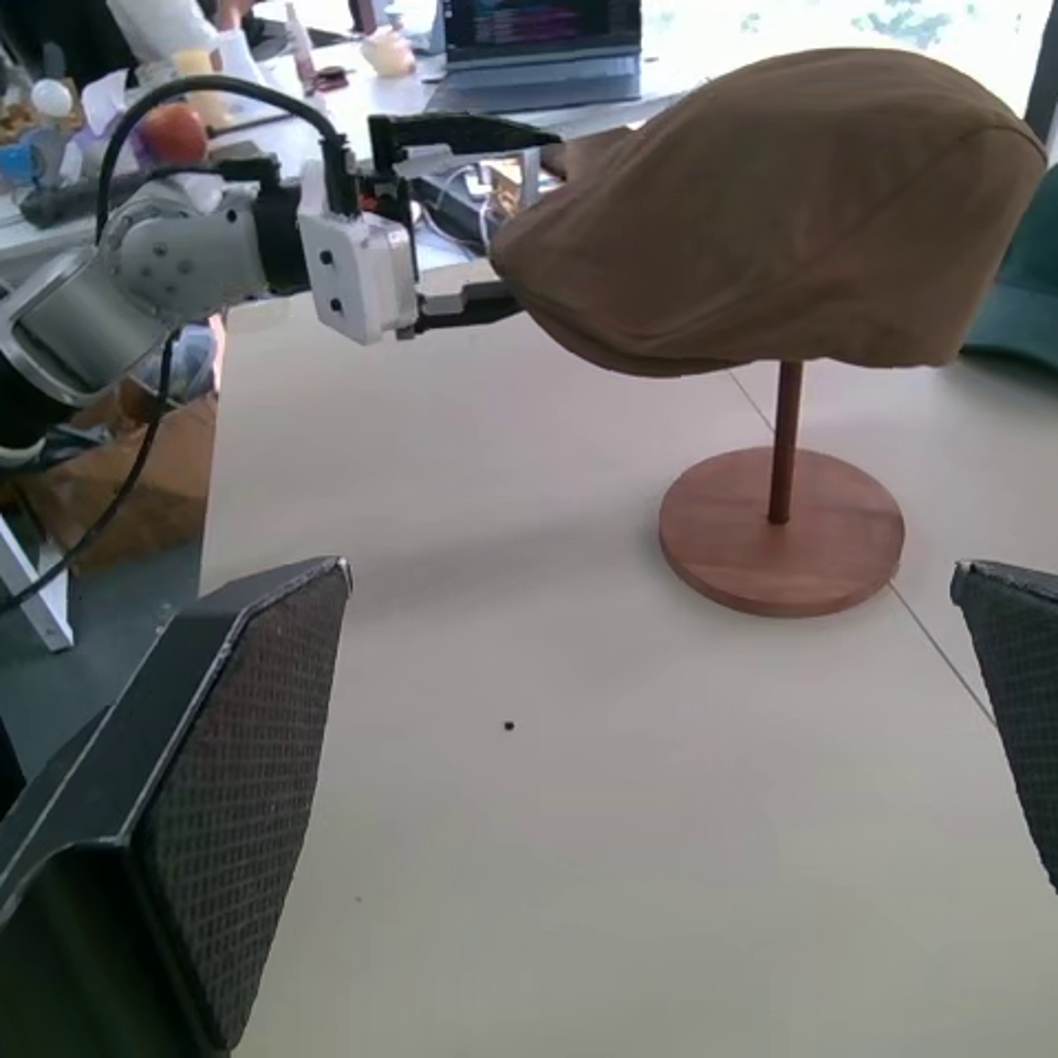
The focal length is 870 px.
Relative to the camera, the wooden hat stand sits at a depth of 50.5 cm.
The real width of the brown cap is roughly 12.6 cm.
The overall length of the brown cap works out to 21.3 cm.
